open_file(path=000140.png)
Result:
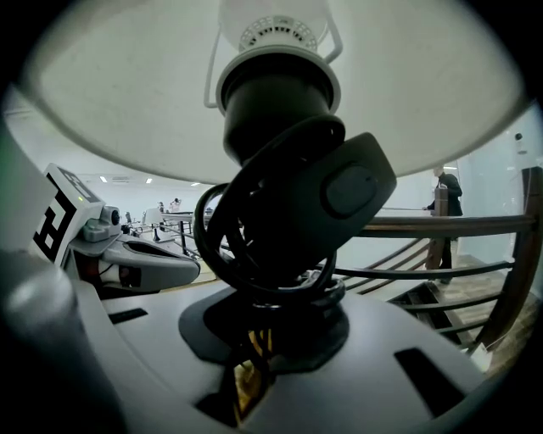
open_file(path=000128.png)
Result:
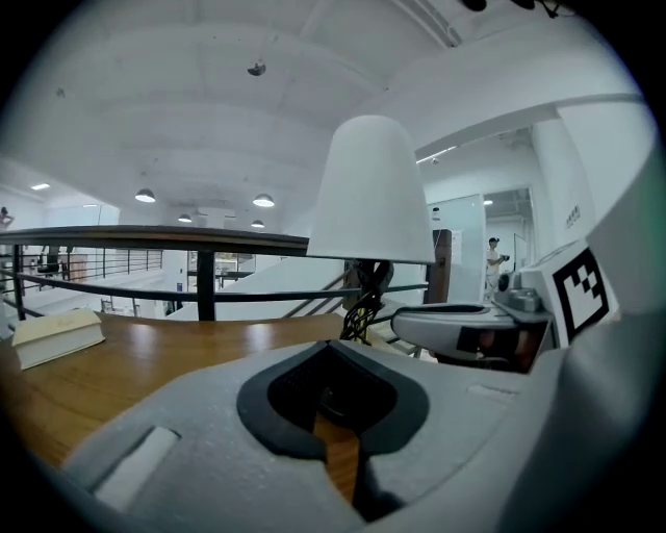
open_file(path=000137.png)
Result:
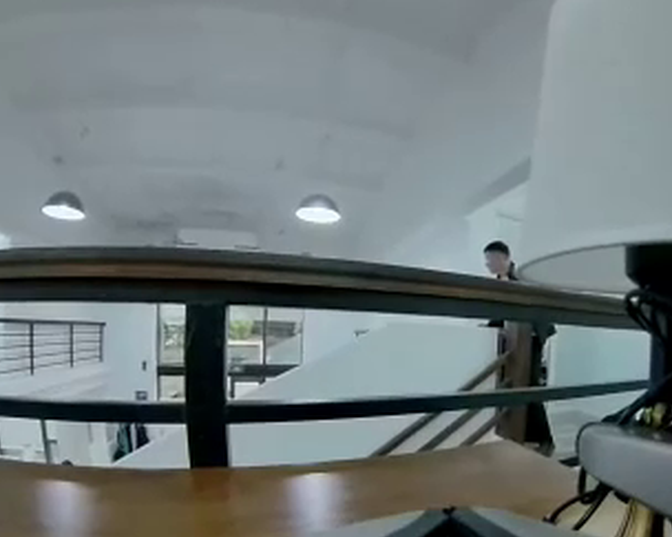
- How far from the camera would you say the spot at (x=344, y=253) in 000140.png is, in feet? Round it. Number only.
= 6
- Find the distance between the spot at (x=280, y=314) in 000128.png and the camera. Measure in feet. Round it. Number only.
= 7
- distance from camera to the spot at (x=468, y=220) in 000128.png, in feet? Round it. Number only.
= 8
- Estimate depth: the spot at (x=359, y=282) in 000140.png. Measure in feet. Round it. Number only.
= 6
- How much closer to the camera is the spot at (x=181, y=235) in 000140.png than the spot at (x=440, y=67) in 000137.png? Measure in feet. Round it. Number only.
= 6
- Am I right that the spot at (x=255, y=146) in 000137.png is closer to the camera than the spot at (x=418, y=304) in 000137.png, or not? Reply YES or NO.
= NO
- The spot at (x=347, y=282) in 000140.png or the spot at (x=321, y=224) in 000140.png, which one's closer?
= spot at (x=321, y=224) in 000140.png
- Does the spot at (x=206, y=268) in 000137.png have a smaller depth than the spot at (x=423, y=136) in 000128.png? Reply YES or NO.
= YES
